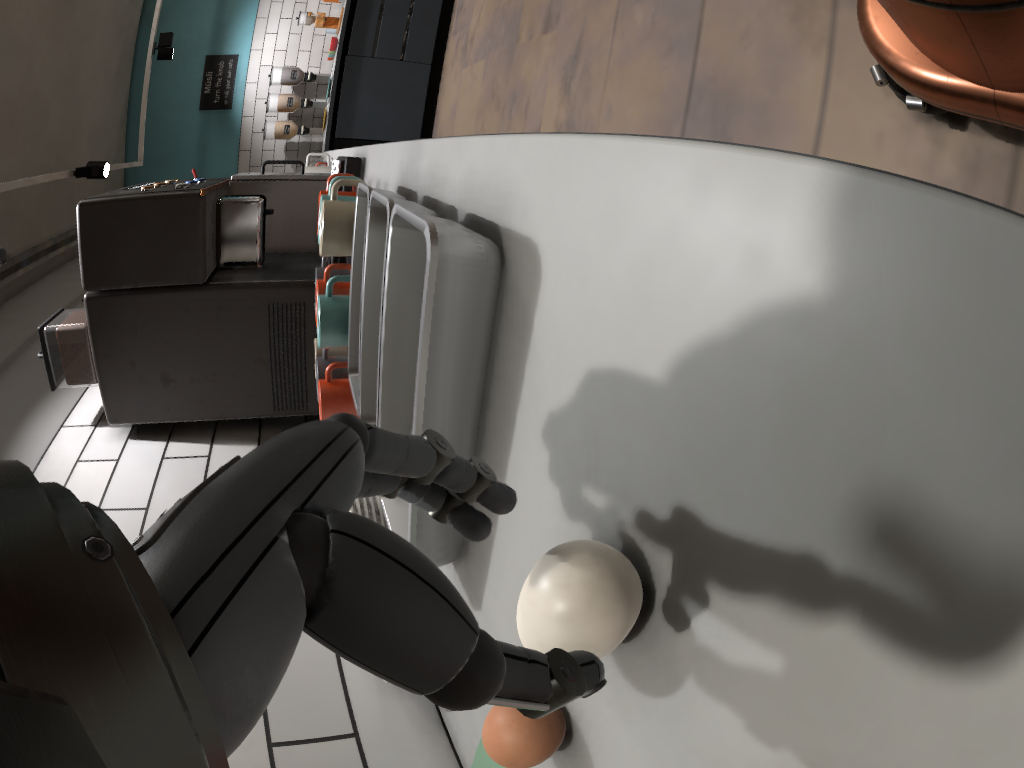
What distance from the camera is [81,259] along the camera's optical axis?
622 mm

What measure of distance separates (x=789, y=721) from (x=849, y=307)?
0.11 meters

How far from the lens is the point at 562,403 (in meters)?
0.21

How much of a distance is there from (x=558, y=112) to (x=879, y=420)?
2.01 metres

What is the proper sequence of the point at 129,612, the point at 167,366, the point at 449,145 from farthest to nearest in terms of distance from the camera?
1. the point at 167,366
2. the point at 449,145
3. the point at 129,612

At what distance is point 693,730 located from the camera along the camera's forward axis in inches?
5.07

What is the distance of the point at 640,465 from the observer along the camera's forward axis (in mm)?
160

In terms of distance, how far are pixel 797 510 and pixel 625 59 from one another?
1.70 m

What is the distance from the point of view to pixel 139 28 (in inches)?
92.49

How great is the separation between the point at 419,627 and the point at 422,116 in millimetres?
3901

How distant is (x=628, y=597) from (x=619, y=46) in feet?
5.79

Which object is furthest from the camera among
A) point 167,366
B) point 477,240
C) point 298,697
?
point 167,366

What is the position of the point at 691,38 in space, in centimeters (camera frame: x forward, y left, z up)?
(106.1, -51.7, 99.5)

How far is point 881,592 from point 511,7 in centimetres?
290.5

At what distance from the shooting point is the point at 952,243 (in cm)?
6.3

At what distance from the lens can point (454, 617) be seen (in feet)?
0.26

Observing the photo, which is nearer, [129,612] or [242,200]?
[129,612]

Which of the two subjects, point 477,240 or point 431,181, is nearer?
point 477,240

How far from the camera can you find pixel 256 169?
135.58 inches

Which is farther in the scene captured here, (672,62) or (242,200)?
(672,62)

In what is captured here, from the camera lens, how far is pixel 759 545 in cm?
11.3

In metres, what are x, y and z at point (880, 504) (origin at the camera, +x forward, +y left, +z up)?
(0.081, -0.081, -0.027)

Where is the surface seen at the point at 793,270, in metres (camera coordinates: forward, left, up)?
(0.101, -0.069, 0.028)
